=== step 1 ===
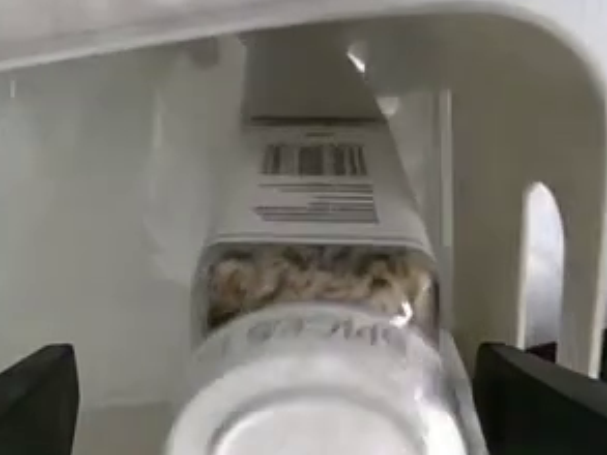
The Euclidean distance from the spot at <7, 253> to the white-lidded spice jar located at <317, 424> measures 151mm.
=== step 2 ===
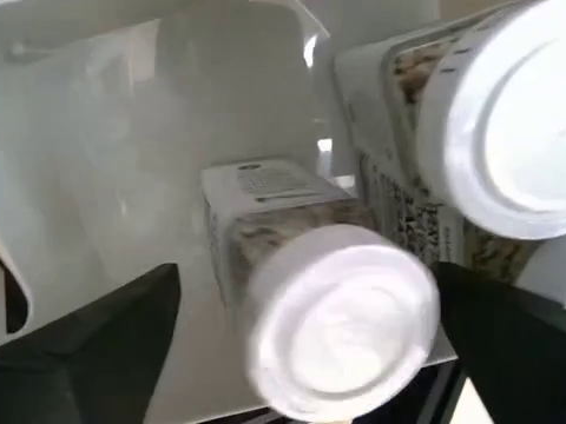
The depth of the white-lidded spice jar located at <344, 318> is 79mm.
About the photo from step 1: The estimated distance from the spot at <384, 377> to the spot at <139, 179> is 126mm.
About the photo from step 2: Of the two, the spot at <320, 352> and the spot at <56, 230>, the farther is the spot at <56, 230>.
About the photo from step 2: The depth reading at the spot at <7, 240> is 188mm.
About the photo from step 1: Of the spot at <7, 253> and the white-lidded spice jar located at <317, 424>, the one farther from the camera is the spot at <7, 253>.
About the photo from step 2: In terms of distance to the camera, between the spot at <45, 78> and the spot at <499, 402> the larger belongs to the spot at <45, 78>.
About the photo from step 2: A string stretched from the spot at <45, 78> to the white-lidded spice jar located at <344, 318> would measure 166mm.
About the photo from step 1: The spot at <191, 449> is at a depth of 97mm.
